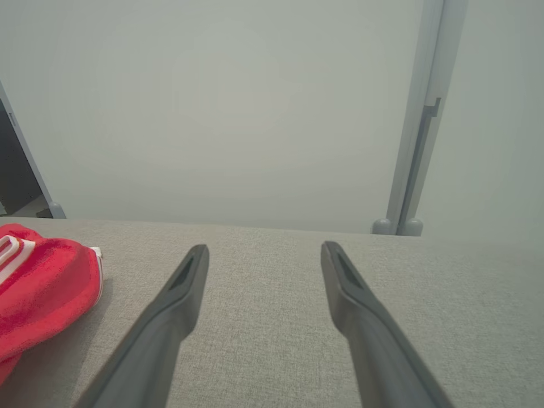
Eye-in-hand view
Which is closer to where the photo was taken from, pixel (178, 197) or the garment @ (1, 295)?
garment @ (1, 295)

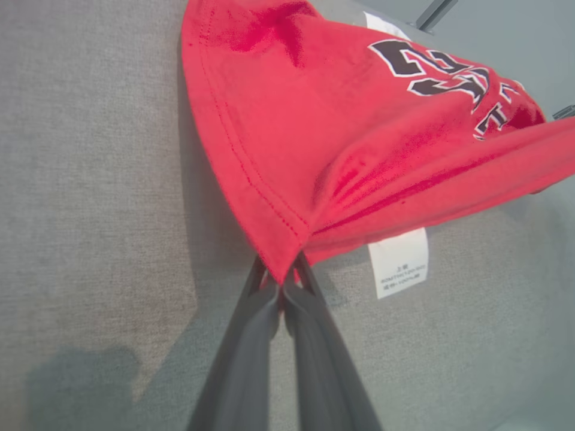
Which is closer to where the photo was taken from, the white care label @ (398, 261) or pixel (196, 76)?
pixel (196, 76)

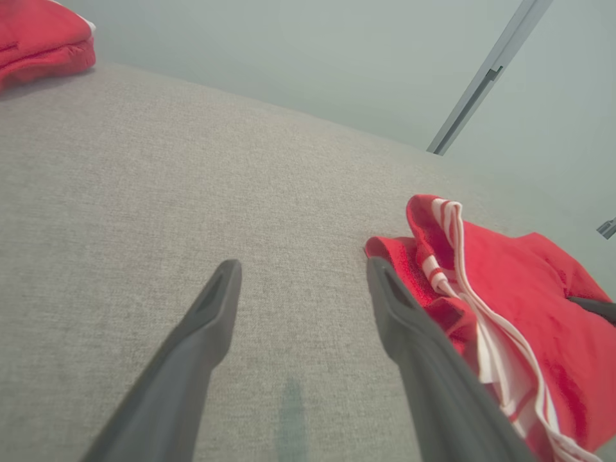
Which is closer to where the photo was taken from, pixel (129, 279) or pixel (104, 74)?
pixel (129, 279)

